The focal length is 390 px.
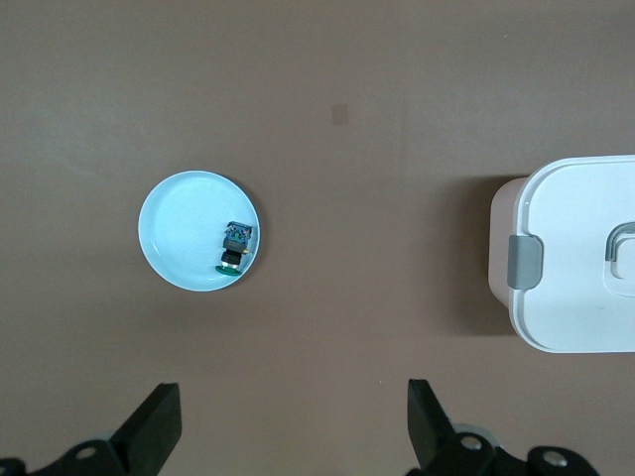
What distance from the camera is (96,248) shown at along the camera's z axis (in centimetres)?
60.4

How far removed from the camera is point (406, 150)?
579mm

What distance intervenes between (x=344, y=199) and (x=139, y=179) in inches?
12.48

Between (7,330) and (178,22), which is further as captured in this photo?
(7,330)

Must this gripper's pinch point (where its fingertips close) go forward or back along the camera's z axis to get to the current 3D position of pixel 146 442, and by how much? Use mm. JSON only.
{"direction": "back", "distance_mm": 44}

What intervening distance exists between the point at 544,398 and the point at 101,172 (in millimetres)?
801

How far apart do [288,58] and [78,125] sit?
1.089 feet

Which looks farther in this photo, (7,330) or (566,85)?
(7,330)

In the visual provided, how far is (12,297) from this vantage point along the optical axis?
2.025ft

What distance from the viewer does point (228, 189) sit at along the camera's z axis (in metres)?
0.583

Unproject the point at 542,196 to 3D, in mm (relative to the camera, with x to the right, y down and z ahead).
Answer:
(253, -52, 436)

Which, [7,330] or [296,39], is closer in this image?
[296,39]

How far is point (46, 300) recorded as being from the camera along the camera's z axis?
2.026 feet

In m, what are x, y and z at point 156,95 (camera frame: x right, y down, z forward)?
(-0.245, -0.219, 0.569)

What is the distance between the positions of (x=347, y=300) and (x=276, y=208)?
0.604 feet

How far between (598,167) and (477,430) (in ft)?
1.512

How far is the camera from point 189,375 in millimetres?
635

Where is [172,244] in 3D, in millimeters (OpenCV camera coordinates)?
(-232, 3, 598)

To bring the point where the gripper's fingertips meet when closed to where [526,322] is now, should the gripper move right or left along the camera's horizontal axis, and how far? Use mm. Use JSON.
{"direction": "right", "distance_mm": 257}

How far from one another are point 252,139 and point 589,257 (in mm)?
471

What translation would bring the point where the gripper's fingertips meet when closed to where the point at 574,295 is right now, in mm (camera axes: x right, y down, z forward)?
(312, 0, 288)

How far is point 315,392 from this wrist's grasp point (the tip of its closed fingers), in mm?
509

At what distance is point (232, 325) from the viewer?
2.039 ft

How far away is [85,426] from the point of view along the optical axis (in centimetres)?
65.0

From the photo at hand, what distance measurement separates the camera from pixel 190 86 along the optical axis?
0.567 m
